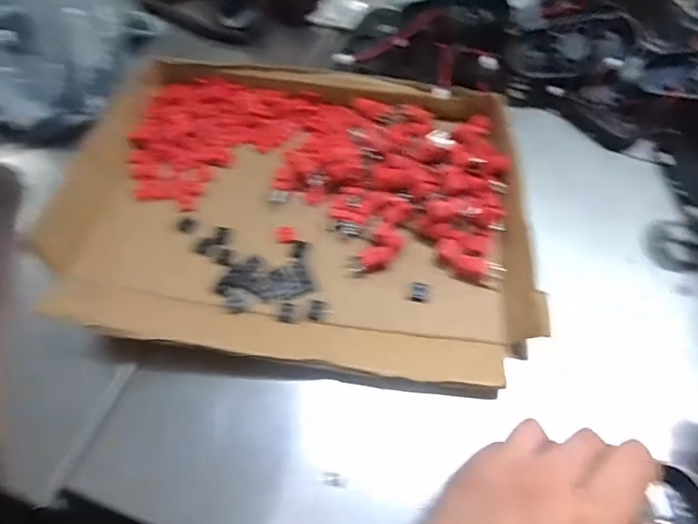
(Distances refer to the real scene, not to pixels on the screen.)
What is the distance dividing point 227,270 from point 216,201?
65 mm

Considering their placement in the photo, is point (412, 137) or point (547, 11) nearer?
point (412, 137)

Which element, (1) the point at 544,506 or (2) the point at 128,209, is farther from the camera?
(2) the point at 128,209

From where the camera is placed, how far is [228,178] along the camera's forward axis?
15.92 inches

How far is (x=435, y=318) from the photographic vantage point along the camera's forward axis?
1.132ft

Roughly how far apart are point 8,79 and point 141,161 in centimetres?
13.9

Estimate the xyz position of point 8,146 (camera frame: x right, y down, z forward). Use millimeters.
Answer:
(-285, -96, 417)

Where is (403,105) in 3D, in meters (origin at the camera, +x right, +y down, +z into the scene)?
(0.048, -0.138, 0.440)

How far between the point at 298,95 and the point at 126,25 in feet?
0.65

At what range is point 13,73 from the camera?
0.42 metres

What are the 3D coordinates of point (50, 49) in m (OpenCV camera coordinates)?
(-0.261, -0.186, 0.436)

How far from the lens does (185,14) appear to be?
53.1cm

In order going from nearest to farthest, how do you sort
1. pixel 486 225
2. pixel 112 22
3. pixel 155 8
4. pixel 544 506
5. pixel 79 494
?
pixel 544 506 < pixel 79 494 < pixel 486 225 < pixel 112 22 < pixel 155 8

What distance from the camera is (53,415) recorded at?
295 mm

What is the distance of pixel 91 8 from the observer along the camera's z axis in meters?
0.47

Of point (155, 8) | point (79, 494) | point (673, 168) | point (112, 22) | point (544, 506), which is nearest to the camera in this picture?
point (544, 506)

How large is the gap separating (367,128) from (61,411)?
306mm

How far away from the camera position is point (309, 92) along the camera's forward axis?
0.44 meters

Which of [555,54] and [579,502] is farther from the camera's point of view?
[555,54]

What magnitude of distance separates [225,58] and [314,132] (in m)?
0.17

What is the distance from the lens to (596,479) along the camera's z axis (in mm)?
222

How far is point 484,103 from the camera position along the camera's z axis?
432 millimetres

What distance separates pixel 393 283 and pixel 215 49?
33.6 centimetres
